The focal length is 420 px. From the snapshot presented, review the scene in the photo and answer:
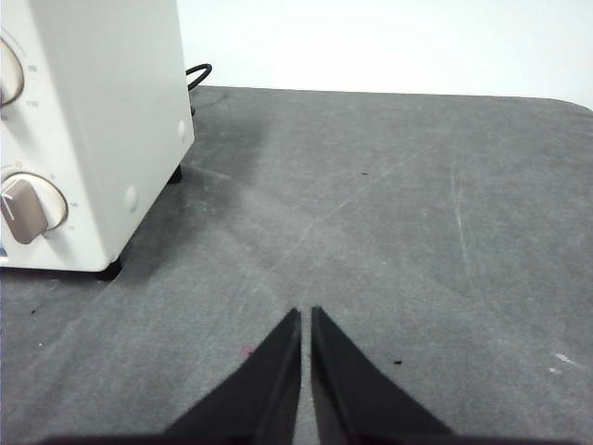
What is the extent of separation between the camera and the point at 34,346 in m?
0.25

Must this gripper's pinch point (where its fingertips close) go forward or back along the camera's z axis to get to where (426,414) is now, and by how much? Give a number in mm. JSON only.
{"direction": "back", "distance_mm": 53}

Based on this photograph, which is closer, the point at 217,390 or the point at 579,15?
the point at 217,390

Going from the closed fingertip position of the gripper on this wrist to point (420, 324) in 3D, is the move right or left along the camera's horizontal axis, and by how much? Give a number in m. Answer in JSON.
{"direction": "right", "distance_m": 0.075}

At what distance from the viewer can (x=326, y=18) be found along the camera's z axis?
2.042 feet

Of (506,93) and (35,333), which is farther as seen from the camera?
(506,93)

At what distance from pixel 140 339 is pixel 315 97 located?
49.3 cm

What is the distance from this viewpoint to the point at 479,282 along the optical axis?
0.31 m

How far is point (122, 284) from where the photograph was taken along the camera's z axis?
0.958ft

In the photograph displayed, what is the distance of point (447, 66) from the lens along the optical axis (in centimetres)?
65.2

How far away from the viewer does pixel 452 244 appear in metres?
0.34

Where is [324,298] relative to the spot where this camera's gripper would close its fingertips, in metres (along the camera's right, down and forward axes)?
(0.013, 0.024, 0.166)

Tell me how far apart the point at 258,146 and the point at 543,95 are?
483 millimetres

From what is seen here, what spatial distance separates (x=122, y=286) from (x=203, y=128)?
29.0cm

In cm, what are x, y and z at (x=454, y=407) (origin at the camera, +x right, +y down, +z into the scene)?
(8.0, 10.0, 22.5)

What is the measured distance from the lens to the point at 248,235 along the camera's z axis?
0.35m

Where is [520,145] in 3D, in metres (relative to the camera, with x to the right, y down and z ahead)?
(0.270, -0.095, 0.525)

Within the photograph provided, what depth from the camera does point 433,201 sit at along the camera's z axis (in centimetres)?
40.2

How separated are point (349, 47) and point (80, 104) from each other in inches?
19.98

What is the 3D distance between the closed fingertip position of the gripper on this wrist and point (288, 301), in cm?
16.4

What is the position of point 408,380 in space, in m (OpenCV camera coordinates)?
(0.059, 0.090, 0.237)

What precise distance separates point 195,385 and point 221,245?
0.412 feet

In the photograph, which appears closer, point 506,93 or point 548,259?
point 548,259

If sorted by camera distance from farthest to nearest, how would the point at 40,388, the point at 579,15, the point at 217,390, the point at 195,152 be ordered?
the point at 579,15 > the point at 195,152 > the point at 40,388 > the point at 217,390

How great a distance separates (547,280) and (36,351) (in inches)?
13.57

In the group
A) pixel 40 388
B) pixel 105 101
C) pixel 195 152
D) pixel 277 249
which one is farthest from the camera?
pixel 195 152

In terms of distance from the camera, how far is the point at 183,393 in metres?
0.23
